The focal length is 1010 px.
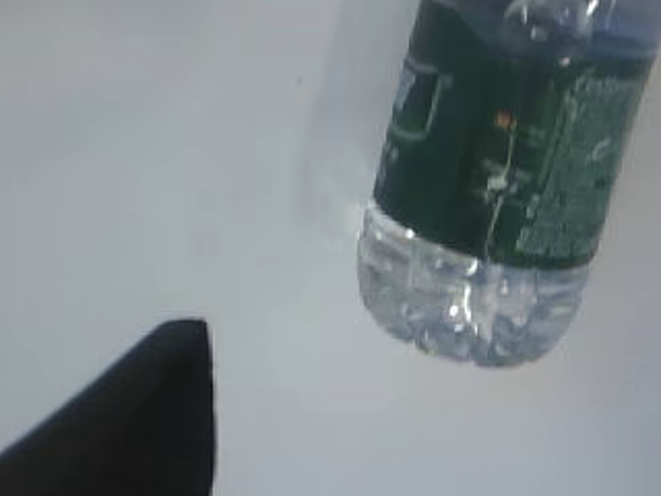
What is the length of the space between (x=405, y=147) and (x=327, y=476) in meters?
0.14

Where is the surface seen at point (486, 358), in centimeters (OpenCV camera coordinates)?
(3.9, 2.8, 25.6)

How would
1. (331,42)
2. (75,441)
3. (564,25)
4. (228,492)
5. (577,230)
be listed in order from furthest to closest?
(228,492) → (331,42) → (577,230) → (564,25) → (75,441)

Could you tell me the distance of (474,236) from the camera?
23.7cm

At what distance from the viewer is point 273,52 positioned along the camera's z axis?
290mm

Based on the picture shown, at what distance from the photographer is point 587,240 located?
0.805 ft

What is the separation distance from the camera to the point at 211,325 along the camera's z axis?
0.33m

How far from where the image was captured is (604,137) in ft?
0.76

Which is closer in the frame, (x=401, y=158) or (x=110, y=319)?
(x=401, y=158)

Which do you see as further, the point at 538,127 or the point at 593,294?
the point at 593,294

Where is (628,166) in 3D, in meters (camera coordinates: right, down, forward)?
(0.085, -0.023, 0.283)

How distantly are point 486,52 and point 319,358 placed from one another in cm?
13.2

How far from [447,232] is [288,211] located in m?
0.08

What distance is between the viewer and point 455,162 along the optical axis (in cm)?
23.4

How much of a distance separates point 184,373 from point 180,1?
0.654ft

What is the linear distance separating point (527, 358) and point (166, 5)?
0.461 ft

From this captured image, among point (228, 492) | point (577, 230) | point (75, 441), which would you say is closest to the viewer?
point (75, 441)

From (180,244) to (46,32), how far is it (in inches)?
2.88

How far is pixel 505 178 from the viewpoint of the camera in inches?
9.10

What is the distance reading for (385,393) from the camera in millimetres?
324

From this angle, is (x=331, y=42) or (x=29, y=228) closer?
(x=331, y=42)

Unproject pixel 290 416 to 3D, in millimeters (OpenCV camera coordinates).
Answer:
(-12, 52, 333)

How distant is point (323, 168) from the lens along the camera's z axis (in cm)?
30.0
